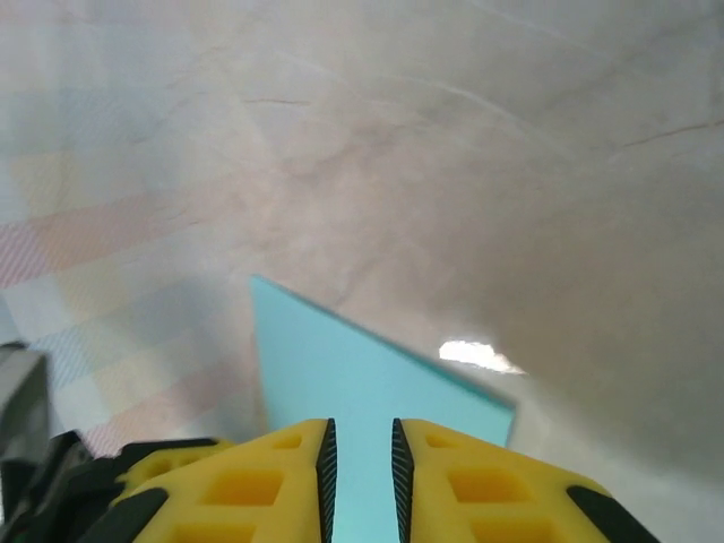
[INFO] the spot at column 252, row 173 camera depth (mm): 130
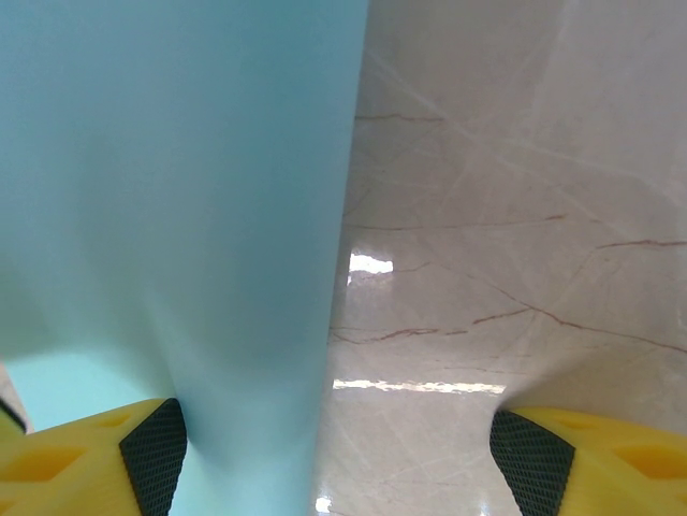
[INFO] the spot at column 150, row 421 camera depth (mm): 79
